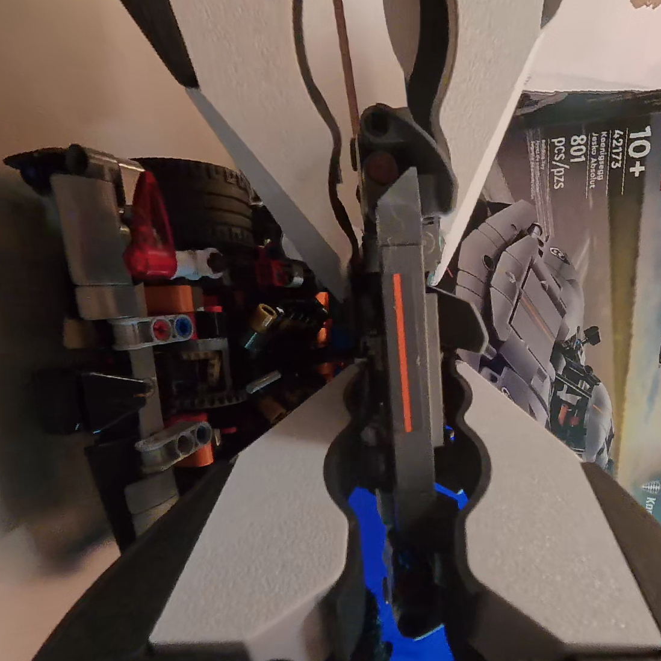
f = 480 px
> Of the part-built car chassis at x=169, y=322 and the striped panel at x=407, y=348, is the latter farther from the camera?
Nope
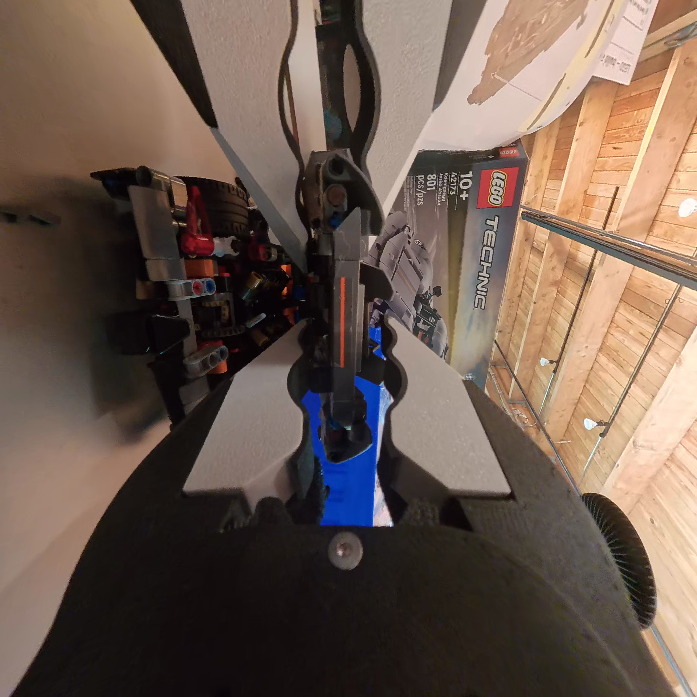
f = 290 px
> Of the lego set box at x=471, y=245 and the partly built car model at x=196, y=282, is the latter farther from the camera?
Nope
